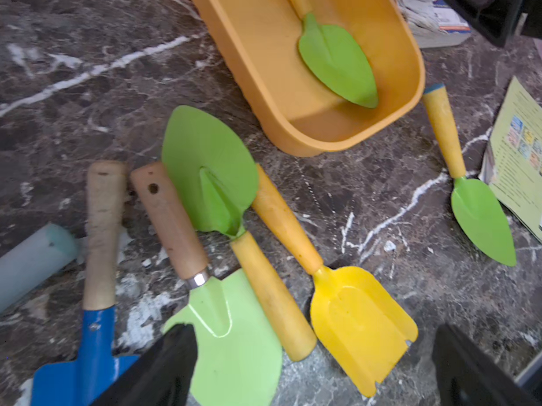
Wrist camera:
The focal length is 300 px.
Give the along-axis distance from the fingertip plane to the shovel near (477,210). Roughly 233 millimeters.
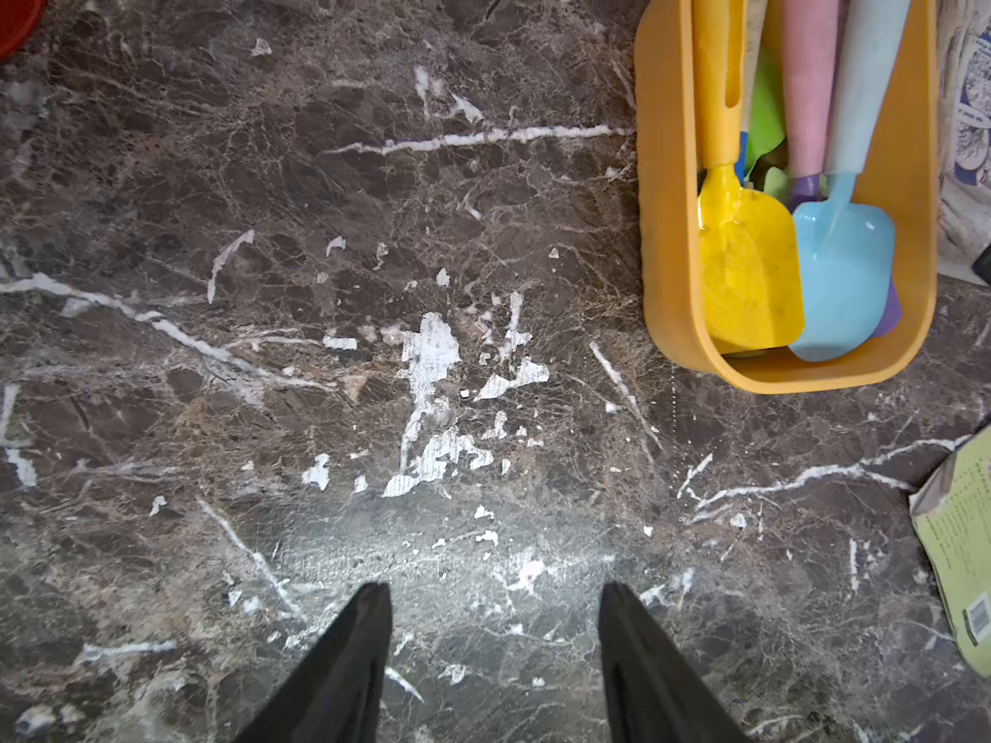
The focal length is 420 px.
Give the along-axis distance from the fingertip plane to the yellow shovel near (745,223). Roughly 188 millimeters.
